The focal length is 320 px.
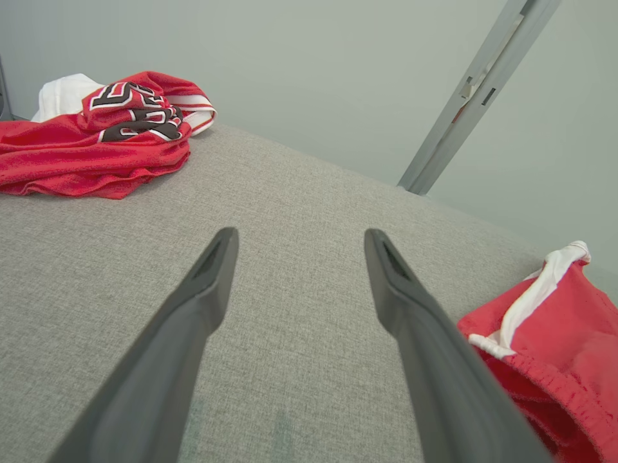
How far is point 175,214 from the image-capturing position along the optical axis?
253 mm

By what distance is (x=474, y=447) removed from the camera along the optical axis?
53 mm

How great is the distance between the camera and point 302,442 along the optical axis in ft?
0.554

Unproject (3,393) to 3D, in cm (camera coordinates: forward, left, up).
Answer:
(13.9, 14.8, -8.0)

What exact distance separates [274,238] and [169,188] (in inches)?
4.20

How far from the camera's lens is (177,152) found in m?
0.284

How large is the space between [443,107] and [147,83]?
1.839ft

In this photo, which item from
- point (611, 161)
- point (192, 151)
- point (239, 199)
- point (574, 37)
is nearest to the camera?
point (239, 199)

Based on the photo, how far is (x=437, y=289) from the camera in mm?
286

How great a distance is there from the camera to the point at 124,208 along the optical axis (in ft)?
0.794

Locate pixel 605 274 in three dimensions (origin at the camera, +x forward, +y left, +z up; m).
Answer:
(0.455, -0.423, -0.062)

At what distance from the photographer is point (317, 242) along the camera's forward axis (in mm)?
283

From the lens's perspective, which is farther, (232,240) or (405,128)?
(405,128)

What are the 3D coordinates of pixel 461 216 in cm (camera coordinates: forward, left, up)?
(43.2, -20.5, 2.1)

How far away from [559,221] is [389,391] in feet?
2.622

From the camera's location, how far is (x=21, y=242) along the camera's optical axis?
194mm

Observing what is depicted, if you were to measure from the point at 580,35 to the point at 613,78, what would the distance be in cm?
11.3

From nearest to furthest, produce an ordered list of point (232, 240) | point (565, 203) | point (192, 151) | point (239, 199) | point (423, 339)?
point (423, 339) → point (232, 240) → point (239, 199) → point (192, 151) → point (565, 203)

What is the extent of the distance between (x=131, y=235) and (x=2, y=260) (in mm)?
78

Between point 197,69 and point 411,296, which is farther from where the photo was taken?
point 197,69

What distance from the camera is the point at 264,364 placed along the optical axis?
0.190 m

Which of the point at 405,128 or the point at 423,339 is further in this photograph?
the point at 405,128

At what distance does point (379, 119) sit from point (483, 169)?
261 mm
